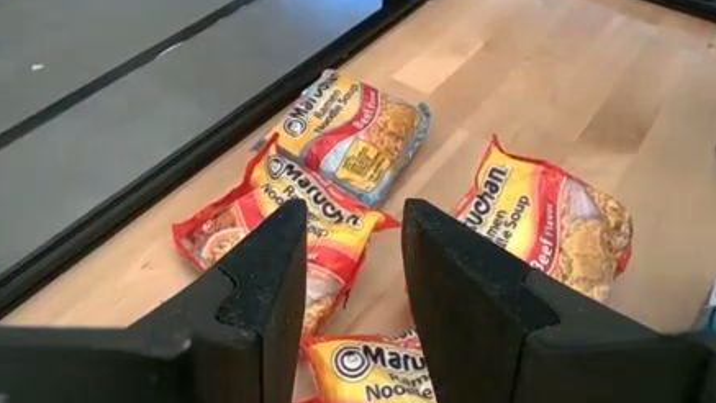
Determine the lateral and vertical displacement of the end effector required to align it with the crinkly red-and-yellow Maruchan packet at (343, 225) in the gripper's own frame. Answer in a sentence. To center the crinkly red-and-yellow Maruchan packet at (343, 225) on the tool axis, the gripper moves 1.7 cm to the right and 13.8 cm down.
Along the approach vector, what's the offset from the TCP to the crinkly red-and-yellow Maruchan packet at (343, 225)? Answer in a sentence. The gripper's remaining advance to be level with the crinkly red-and-yellow Maruchan packet at (343, 225) is 23.2 cm.
